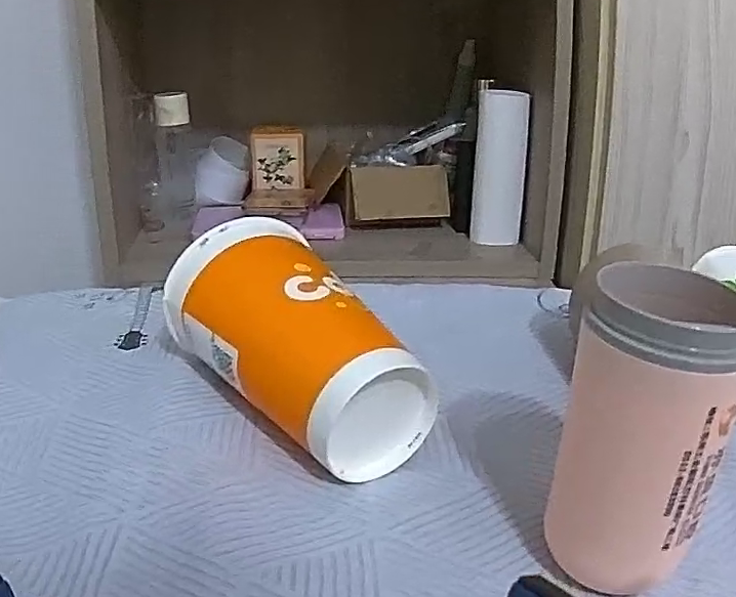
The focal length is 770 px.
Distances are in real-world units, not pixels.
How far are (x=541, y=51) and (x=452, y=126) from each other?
20.8 cm

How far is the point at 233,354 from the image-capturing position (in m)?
0.351

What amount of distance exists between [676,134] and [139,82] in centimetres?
62.5

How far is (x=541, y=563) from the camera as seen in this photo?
11.24 inches

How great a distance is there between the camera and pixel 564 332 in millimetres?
487

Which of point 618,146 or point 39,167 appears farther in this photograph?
point 39,167

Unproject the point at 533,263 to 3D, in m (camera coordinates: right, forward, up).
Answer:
(0.188, 0.860, 0.042)

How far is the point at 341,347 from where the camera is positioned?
319mm

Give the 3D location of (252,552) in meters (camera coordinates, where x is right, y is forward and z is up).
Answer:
(-0.044, 0.282, -0.098)

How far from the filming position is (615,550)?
0.832 ft

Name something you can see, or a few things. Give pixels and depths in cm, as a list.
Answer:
- pink cup (642, 427): 23.4 cm
- white patterned tablecloth (139, 549): 27.9 cm
- orange paper cup (295, 355): 32.5 cm

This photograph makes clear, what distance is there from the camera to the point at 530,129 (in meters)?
0.850

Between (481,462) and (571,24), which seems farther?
(571,24)

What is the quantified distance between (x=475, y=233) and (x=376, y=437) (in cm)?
60.2

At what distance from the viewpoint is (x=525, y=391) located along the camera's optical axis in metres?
0.411

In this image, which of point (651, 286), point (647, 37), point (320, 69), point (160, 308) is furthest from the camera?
point (320, 69)

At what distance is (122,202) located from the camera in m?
0.820

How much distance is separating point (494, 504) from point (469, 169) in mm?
644
